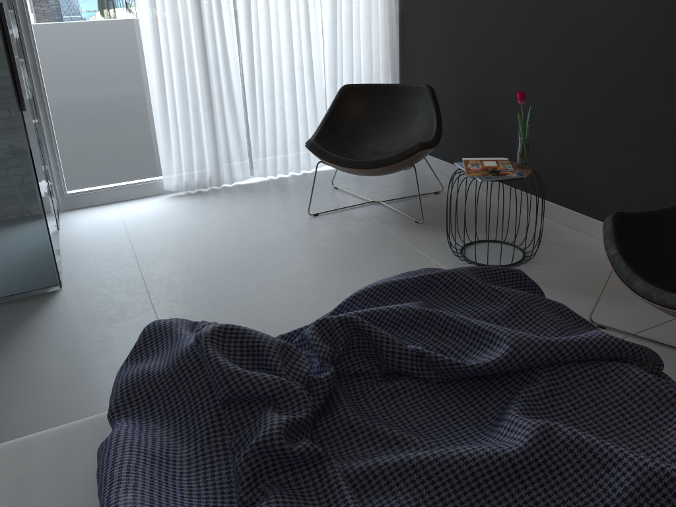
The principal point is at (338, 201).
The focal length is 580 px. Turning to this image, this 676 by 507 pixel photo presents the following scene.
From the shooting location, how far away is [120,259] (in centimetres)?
302

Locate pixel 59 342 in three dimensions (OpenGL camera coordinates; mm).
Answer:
(-1096, -553, -2292)

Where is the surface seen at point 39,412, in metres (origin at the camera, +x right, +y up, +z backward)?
(-0.97, -0.69, -1.89)

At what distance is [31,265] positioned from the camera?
2641 millimetres

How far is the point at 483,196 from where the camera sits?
12.1 ft

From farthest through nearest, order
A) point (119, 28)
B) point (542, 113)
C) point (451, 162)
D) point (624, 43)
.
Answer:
point (451, 162), point (119, 28), point (542, 113), point (624, 43)

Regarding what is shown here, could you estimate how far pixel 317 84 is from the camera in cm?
421

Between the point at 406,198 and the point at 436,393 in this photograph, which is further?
the point at 406,198

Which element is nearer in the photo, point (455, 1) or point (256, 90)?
point (455, 1)

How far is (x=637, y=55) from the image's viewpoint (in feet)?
8.51

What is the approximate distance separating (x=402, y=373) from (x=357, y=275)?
1.59m

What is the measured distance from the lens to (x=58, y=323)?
2.43 m

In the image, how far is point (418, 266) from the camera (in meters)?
2.78

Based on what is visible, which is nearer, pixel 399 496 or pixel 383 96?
pixel 399 496

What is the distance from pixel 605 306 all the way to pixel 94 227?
278 centimetres

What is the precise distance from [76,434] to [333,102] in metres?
2.85

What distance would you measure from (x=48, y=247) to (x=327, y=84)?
7.47 feet

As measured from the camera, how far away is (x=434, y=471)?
2.88 feet

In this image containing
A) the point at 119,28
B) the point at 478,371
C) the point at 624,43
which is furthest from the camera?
the point at 119,28

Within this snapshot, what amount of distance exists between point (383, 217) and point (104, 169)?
6.21ft

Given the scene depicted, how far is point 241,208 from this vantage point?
3.67 metres

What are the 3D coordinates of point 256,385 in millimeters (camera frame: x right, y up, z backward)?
(-136, -306, -970)

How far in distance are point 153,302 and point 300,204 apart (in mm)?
1337
